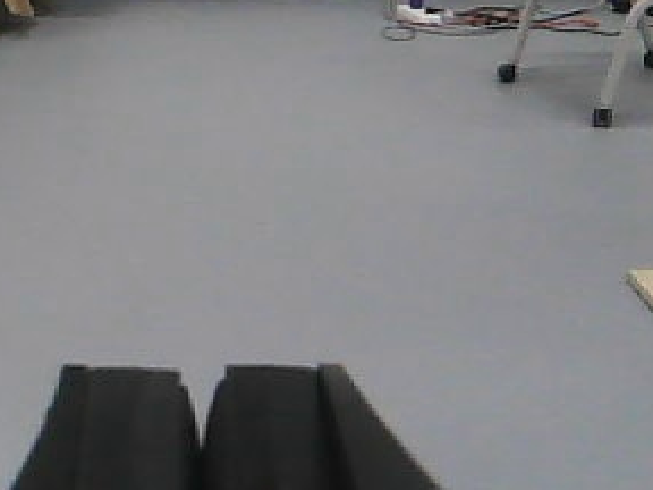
depth from camera for the spot at pixel (189, 284)
No need to be exact. -> Approx. 2.1 meters
need distance the spot at pixel (248, 105) to the spot at pixel (64, 248)
No need to be exact. -> Approx. 1.0 meters
Please estimate how far the spot at pixel (520, 232) lies from the spot at pixel (189, 284). No need to be exact. -> Approx. 0.7 meters
Measure how far the spot at pixel (153, 318) and the spot at pixel (182, 184) are from each other. No need to be exact. -> Approx. 0.6 meters
Tell me the distance from the viewpoint to the spot at pixel (520, 232). No need to be exact. -> Approx. 2.4 meters
Tell me how far into the scene the spot at pixel (64, 248) sits, measured from the camera. No need to be exact. -> Approx. 2.2 meters
